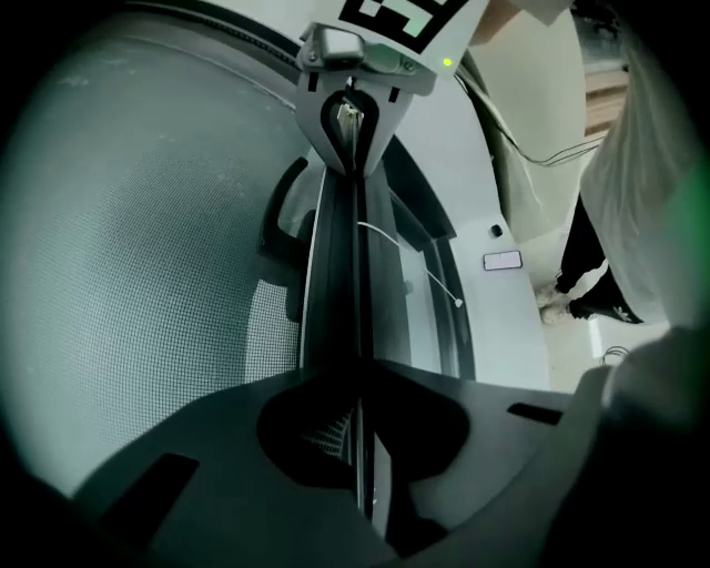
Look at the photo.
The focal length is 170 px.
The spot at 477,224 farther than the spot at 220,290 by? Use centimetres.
~61.0 cm

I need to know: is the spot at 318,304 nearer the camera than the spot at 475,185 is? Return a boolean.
true

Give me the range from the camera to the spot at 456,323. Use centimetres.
~64.6 cm

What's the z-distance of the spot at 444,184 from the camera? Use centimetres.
~54.5 cm

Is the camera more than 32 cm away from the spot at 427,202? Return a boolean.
true

